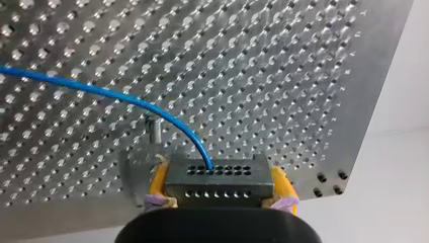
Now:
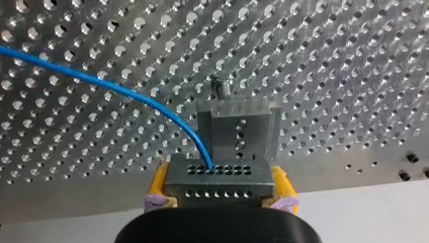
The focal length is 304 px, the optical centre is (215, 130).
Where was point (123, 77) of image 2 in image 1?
[85, 114]
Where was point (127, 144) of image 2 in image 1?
[88, 171]
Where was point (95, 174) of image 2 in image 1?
[56, 198]
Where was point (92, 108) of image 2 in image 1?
[55, 140]
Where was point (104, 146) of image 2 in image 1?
[66, 173]
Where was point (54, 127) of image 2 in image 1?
[17, 157]
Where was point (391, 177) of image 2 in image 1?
[307, 194]
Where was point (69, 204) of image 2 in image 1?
[29, 224]
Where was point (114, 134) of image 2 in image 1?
[75, 162]
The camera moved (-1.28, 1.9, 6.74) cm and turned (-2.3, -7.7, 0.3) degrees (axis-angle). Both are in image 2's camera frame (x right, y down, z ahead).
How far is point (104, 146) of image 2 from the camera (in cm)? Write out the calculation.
In image 1: (66, 173)
Lens distortion: small
Without the rotation = (66, 173) rotated by (2.3, 7.7, -0.3) degrees = (115, 159)
Shift in y = 159 - 146 = 13 px
Pixels from centre = 159 - 130 = 29 px
Depth = (focal length × move down - pixels from centre × move ahead) / shift = (304 × 1.9 - 29 × 6.74) / 13 = (577.6 - 195.46) / 13 = 382.14 / 13 = 29.4 cm
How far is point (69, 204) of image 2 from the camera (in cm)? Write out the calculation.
In image 1: (29, 224)
Lens distortion: small
Without the rotation = (29, 224) rotated by (2.3, 7.7, -0.3) degrees = (83, 206)
Shift in x = 83 - 69 = 14 px
Pixels from centre = 83 - 215 = -132 px
Depth = (focal length × move right - pixels from centre × move ahead) / shift = (304 × (-1.28) - (-132) × 6.74) / 14 = (-389.12 - (-889.68)) / 14 = 500.56 / 14 = 35.8 cm
